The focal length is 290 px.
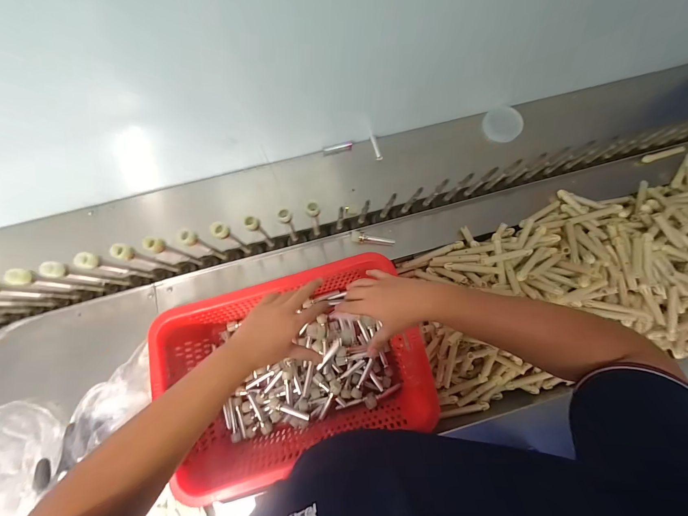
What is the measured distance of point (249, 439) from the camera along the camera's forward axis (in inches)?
26.71

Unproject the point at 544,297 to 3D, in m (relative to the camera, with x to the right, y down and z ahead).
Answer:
(0.397, 0.078, 0.585)

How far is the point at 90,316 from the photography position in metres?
0.727

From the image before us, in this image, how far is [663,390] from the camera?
28.6 centimetres

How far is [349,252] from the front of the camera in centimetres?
76.9

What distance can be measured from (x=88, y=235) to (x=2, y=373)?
318 mm

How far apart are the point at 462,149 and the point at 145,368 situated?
876 mm

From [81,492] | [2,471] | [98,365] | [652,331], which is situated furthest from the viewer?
[98,365]

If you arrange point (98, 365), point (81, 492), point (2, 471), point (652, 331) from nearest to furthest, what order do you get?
point (81, 492)
point (2, 471)
point (652, 331)
point (98, 365)

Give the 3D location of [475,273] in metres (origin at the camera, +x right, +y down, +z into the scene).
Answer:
(0.284, 0.034, 0.635)

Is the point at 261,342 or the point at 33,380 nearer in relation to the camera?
the point at 261,342

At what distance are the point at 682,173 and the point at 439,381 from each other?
28.26 inches

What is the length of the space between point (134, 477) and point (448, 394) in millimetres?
578

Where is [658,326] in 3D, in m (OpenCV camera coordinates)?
(0.649, 0.142, 0.607)

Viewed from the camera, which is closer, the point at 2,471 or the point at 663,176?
the point at 2,471

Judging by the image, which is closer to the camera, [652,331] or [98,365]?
[652,331]

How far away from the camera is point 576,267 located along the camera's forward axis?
0.580 metres

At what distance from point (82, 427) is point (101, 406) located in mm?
42

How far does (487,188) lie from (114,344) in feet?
3.286

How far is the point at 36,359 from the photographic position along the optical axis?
648 millimetres

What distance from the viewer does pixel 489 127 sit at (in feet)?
2.360

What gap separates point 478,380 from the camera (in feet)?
2.087

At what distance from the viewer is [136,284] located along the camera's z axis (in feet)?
2.061
